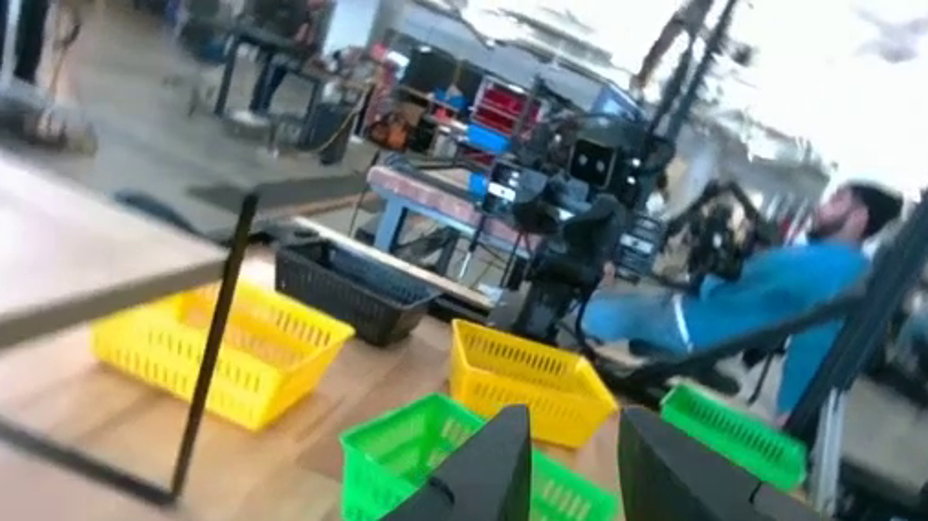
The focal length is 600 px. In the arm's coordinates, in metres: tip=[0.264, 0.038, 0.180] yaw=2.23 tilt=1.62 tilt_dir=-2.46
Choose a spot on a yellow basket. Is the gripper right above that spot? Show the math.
Yellow basket: at (283, 342)
Spot straight below the gripper: below the picture
Offset right in the picture: about -0.162 m
Offset up in the picture: about 0.366 m
Picture right, in the arm's axes = (cos(yaw), sin(yaw)) = (cos(2.23), sin(2.23)) = (-0.612, 0.790)
Picture up, in the arm's axes = (-sin(yaw), cos(yaw)) = (-0.790, -0.612)
Move = offset right * picture right + offset up * picture up = -0.162 * (-0.612, 0.790) + 0.366 * (-0.790, -0.612) = (-0.190, -0.352) m
Target = tip + move = (0.264, 0.038) + (-0.190, -0.352) = (0.074, -0.314) m
Distance to move = sqrt((-0.190)^2 + (-0.352)^2) = 0.400 m
Lined up (within 0.02 m)? 0.400 >= 0.02, so no
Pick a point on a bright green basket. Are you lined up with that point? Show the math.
Bright green basket: at (398, 446)
Spot straight below the gripper: below the picture
Offset right in the picture: about -0.039 m
Offset up in the picture: about 0.263 m
Picture right, in the arm's axes = (cos(yaw), sin(yaw)) = (cos(2.23), sin(2.23)) = (-0.612, 0.790)
Picture up, in the arm's axes = (-sin(yaw), cos(yaw)) = (-0.790, -0.612)
Move = offset right * picture right + offset up * picture up = -0.039 * (-0.612, 0.790) + 0.263 * (-0.790, -0.612) = (-0.184, -0.192) m
Target = tip + move = (0.264, 0.038) + (-0.184, -0.192) = (0.080, -0.154) m
Distance to move = sqrt((-0.184)^2 + (-0.192)^2) = 0.266 m
Lined up (within 0.02 m)? 0.266 >= 0.02, so no
